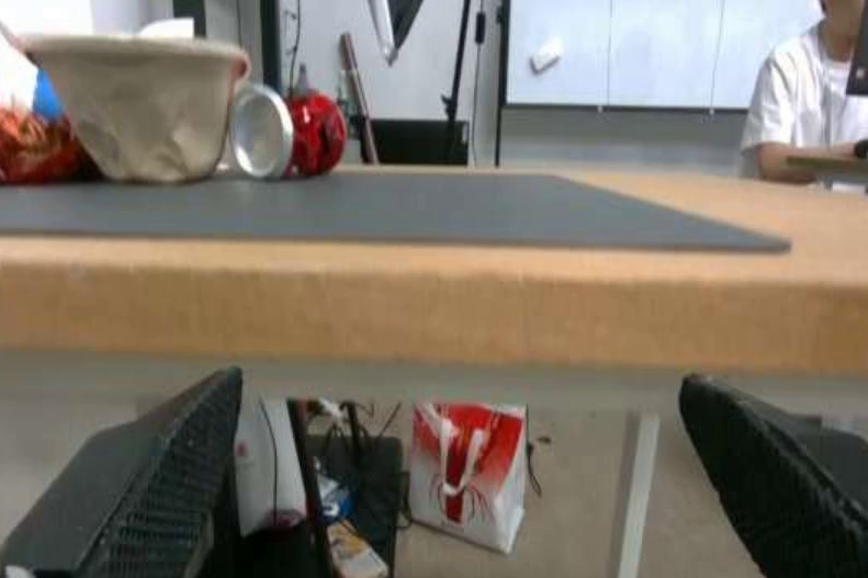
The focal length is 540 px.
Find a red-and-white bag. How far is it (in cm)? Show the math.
Pixel: (468, 445)
Opposite edges: (410, 472), (524, 481)
Apparent size = sqrt((524 - 410)**2 + (481 - 472)**2) = 114 px
Physical size ~ 30.4 cm
Distance from the camera = focal length * physical size / apparent size = 540 * 30.4 / 114 = 144.0 cm
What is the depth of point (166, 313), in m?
0.152
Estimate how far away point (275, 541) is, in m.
1.256
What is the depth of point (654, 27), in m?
2.346
